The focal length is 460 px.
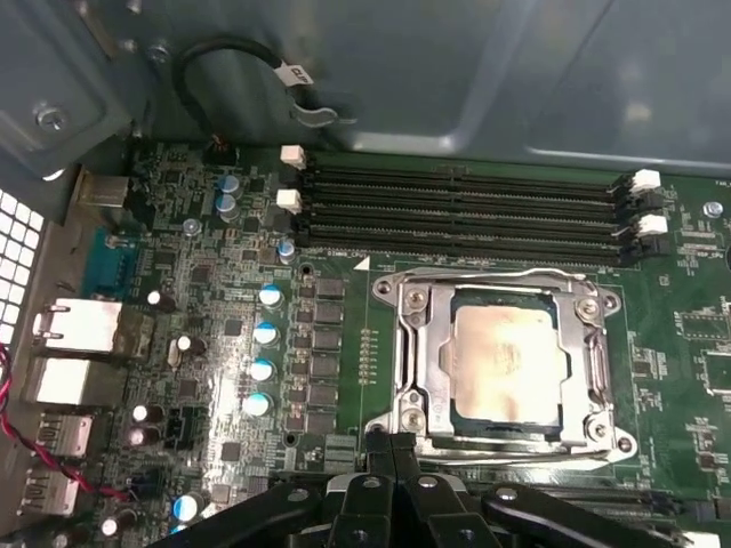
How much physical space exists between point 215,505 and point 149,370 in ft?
0.182

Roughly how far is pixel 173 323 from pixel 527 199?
0.157 m

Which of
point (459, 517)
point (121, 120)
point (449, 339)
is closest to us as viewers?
point (459, 517)

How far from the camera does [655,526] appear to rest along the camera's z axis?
6.24 inches

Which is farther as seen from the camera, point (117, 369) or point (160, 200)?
point (160, 200)

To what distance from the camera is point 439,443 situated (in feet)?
0.550

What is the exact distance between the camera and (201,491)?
0.161 m

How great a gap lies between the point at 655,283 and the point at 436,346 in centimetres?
10.0

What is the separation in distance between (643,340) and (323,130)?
159 millimetres

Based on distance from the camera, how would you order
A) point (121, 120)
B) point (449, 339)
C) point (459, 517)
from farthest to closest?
1. point (449, 339)
2. point (121, 120)
3. point (459, 517)

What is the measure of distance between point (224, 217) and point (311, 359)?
2.81 inches

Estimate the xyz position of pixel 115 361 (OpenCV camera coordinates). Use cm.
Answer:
(-8.8, 2.9, 16.1)

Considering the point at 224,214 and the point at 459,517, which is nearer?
the point at 459,517

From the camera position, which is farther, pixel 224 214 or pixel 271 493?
pixel 224 214

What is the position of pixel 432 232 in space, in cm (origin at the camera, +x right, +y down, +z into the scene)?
(3.0, -2.0, 19.3)

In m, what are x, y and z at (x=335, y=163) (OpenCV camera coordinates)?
(-0.012, -0.051, 0.200)

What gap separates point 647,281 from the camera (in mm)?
190

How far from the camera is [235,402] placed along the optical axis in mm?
170

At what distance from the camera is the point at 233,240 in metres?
0.189

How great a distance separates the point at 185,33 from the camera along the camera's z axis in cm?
14.7

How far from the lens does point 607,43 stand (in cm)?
14.1

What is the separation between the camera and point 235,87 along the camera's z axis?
0.169m

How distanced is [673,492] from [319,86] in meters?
0.203
